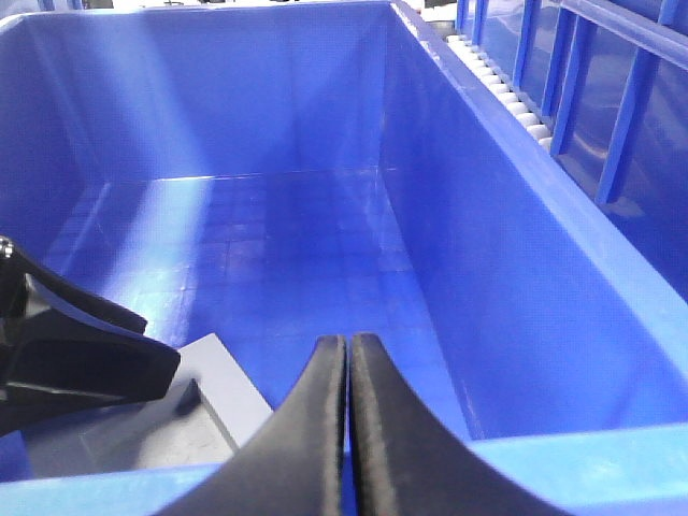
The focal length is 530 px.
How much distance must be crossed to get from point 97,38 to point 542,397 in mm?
467

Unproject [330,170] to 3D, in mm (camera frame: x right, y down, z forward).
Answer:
(-14, -77, 579)

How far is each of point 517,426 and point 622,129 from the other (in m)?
0.309

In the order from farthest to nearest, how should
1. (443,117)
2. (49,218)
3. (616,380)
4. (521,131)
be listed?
(49,218), (443,117), (521,131), (616,380)

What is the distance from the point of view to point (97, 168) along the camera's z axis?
55.3cm

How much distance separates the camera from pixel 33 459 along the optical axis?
219 millimetres

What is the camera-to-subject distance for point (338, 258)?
0.453 meters

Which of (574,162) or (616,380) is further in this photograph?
(574,162)

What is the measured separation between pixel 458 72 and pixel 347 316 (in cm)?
18.6

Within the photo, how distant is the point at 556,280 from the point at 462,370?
0.134 m

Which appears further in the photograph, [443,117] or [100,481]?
[443,117]

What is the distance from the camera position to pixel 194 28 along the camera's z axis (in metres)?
0.483

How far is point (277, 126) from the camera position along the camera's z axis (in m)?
0.546

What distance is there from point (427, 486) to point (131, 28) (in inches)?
20.02

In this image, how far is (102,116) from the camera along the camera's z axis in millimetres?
524

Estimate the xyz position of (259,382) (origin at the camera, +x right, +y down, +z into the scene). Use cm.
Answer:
(-5.5, 9.2, 34.7)

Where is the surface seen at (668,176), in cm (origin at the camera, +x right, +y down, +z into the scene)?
(24.1, -4.8, 40.0)

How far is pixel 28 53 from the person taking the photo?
0.465 m

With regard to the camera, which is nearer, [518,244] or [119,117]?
[518,244]

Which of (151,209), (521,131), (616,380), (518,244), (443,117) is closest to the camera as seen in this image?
(616,380)

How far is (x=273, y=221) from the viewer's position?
50.1cm

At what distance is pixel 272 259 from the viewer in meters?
0.454

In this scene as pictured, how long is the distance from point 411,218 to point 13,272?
290 mm
